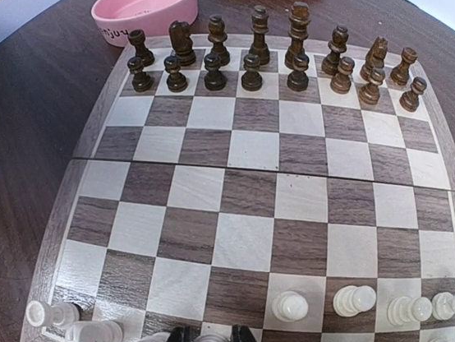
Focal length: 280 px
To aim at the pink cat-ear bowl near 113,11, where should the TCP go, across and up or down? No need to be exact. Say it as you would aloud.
Left: one hundred twenty-four millimetres, up: one hundred eighty millimetres
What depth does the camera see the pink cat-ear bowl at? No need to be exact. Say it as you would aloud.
Three hundred one millimetres
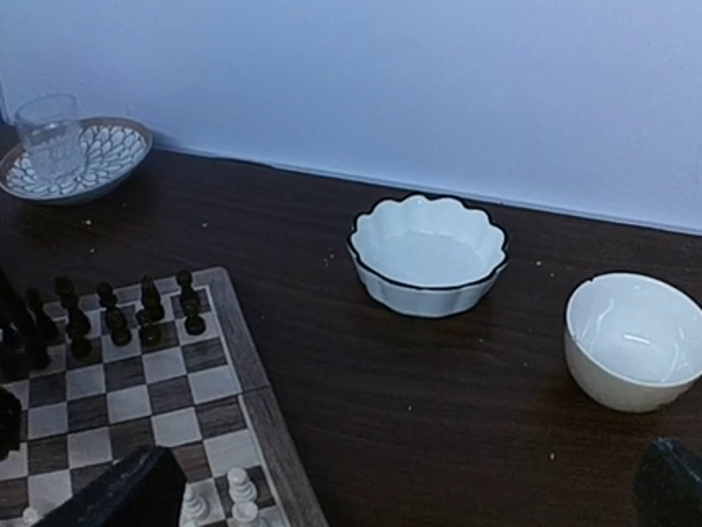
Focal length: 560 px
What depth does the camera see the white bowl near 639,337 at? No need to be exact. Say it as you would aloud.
Four hundred six millimetres
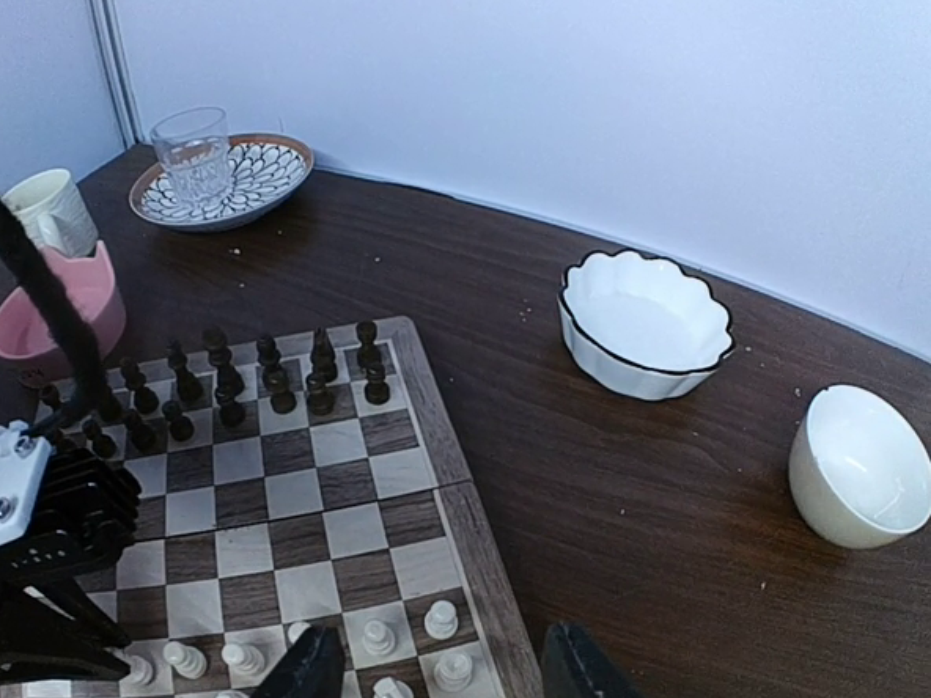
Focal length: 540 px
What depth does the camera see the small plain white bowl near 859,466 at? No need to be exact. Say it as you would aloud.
Three hundred one millimetres
